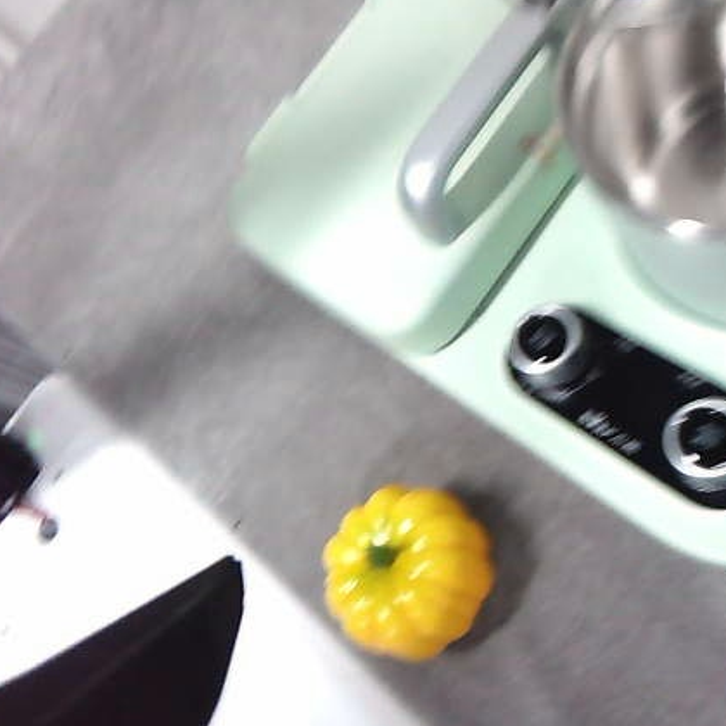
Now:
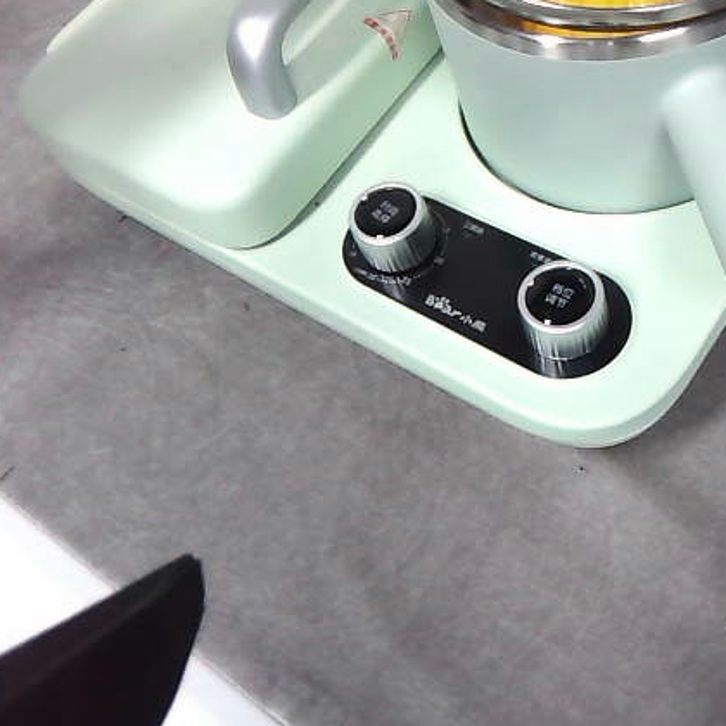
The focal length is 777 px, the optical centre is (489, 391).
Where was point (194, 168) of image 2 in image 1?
[374, 292]
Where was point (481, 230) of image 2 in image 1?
[633, 351]
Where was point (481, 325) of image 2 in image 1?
[634, 446]
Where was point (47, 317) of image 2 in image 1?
[260, 382]
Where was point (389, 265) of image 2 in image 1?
[547, 383]
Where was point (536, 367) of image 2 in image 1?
[689, 493]
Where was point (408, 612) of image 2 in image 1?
[570, 689]
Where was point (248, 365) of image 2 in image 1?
[426, 439]
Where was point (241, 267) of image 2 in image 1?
[416, 367]
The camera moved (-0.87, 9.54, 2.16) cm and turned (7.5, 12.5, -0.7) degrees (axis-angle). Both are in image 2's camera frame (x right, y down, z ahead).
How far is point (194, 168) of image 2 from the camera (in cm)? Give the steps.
Match in image 1: (374, 292)
Lens distortion: small
With the camera's turn undone = (374, 292) rotated by (-7.5, -12.5, 0.7) degrees = (194, 389)
Parallax in y = 389 − 168 = 221 px
Pixels from centre = 389 − 391 = -2 px
Depth = (focal length × move down − pixels from centre × move ahead) ÷ parallax = (777 × 9.54 − (-2) × 2.16) ÷ 221 = (7412.58 − (-4.32)) ÷ 221 = 7416.9 ÷ 221 = 33.6 cm
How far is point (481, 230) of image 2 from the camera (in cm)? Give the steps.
Match in image 1: (633, 351)
Lens distortion: small
With the camera's turn undone = (633, 351) rotated by (-7.5, -12.5, 0.7) degrees = (462, 454)
Parallax in y = 454 − 230 = 224 px
Pixels from centre = 454 − 391 = 63 px
Depth = (focal length × move down − pixels from centre × move ahead) ÷ parallax = (777 × 9.54 − 63 × 2.16) ÷ 224 = (7412.58 − 136.08) ÷ 224 = 7276.5 ÷ 224 = 32.5 cm
